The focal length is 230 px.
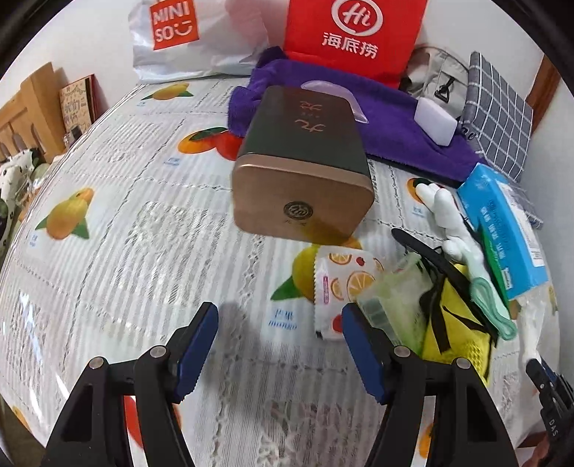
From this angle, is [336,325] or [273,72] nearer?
[336,325]

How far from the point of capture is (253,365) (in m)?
0.113

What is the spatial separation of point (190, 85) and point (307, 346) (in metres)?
0.383

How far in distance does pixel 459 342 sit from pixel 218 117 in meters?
0.305

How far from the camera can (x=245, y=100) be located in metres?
0.193

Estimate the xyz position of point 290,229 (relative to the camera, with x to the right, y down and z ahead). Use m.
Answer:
(0.002, -0.003, 0.151)

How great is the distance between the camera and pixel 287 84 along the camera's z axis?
0.294 meters

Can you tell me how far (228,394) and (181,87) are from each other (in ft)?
1.286

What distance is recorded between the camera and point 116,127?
0.713 feet

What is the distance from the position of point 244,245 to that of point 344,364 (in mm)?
103

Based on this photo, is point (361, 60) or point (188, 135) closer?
point (188, 135)

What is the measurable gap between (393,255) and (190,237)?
15.6 centimetres

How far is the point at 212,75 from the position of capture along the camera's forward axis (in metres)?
0.299

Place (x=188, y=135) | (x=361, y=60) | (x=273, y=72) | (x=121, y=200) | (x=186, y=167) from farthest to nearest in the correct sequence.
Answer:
(x=361, y=60) > (x=273, y=72) > (x=188, y=135) > (x=186, y=167) > (x=121, y=200)

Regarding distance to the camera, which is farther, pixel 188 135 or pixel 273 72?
pixel 273 72

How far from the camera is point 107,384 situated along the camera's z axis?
0.156ft

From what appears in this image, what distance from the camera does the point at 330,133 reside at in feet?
0.444

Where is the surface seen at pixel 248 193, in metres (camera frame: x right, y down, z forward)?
(-0.022, -0.023, 0.126)

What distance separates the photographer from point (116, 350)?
0.099 metres

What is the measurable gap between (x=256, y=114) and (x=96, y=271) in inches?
6.44

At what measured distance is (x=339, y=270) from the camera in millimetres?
148

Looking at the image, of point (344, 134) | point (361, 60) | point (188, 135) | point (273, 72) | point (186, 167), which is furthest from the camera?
point (361, 60)

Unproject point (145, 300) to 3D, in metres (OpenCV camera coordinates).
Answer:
(-0.091, 0.042, 0.121)
